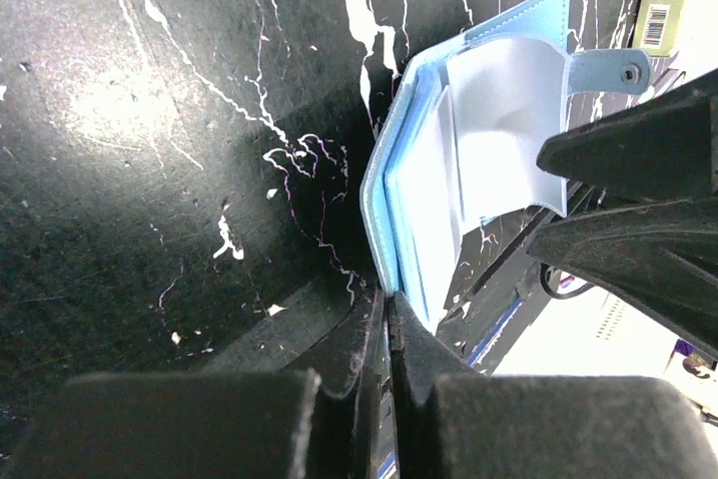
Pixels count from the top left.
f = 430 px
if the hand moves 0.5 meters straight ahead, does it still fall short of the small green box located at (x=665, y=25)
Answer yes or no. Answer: no
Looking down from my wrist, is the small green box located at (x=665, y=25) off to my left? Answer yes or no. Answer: no
